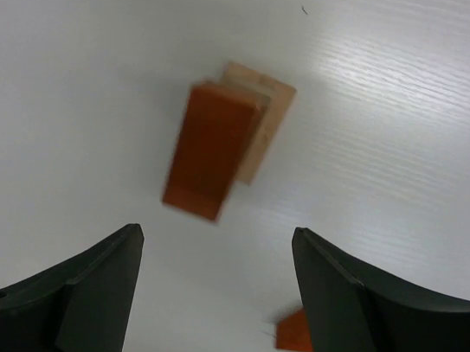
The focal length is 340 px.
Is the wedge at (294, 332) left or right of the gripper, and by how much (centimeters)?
right 6.4
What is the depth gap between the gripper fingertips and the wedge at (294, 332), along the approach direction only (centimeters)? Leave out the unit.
1.0
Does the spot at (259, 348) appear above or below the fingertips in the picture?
below
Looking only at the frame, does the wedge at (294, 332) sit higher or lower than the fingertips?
lower
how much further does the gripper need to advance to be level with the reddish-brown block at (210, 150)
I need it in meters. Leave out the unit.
0.030
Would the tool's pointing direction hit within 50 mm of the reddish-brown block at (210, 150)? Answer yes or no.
yes
